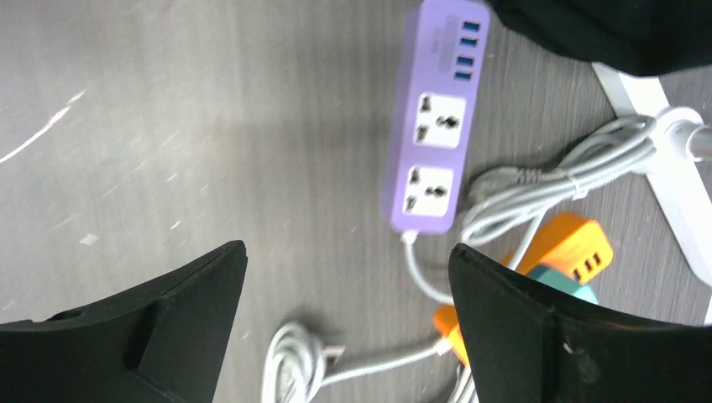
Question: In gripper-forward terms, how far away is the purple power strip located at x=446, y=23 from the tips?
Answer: I'd say 0.159 m.

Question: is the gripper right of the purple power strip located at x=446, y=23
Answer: No.

